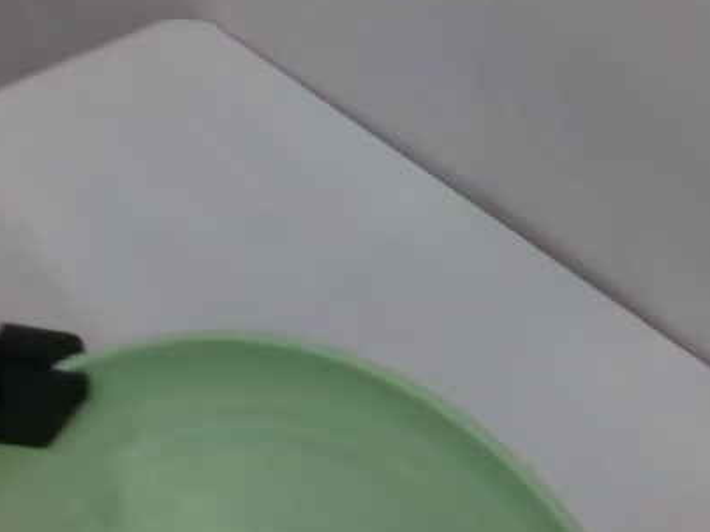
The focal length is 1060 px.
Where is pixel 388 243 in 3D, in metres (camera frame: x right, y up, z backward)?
(0.017, 0.011, -0.557)

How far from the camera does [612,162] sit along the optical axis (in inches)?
18.57

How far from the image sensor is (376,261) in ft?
1.799

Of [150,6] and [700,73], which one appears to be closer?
[700,73]

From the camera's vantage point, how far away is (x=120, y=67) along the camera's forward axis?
2.256ft

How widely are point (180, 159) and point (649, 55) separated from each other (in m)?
0.295

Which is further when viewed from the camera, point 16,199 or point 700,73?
point 16,199

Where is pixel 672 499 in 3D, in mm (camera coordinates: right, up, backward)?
(131, -97, -441)

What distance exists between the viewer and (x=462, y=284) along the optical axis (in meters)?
0.532

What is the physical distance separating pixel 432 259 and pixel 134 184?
0.580 ft

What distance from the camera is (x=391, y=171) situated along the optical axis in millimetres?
598

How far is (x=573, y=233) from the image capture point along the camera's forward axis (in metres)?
0.522

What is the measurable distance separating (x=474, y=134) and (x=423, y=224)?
0.188 feet

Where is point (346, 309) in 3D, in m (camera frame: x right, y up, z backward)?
(-0.004, -0.021, -0.525)

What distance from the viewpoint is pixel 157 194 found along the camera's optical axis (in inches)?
23.42

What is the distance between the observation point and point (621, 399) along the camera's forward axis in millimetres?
478

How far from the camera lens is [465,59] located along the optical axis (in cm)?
51.1

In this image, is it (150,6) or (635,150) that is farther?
(150,6)

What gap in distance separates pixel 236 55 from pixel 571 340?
1.015 ft

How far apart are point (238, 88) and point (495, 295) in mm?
235

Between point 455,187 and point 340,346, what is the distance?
126mm
